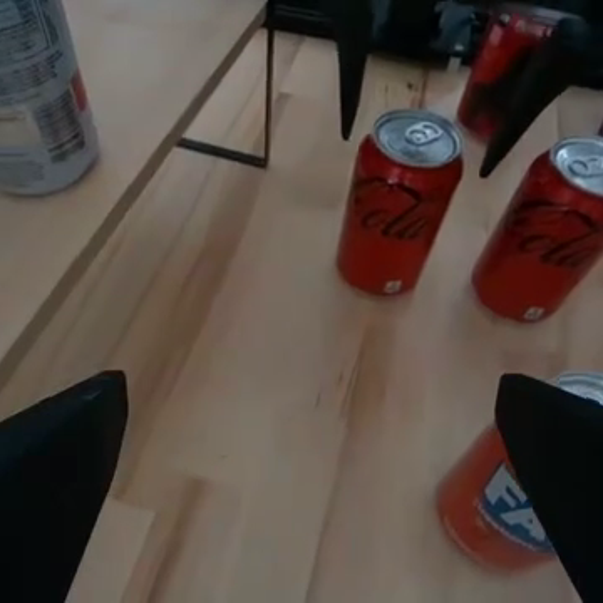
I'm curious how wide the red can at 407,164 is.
6.1 centimetres.

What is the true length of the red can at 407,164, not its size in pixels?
12.7 centimetres.

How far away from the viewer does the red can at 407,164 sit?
31.0 centimetres.

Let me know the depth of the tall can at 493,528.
26.1 centimetres.

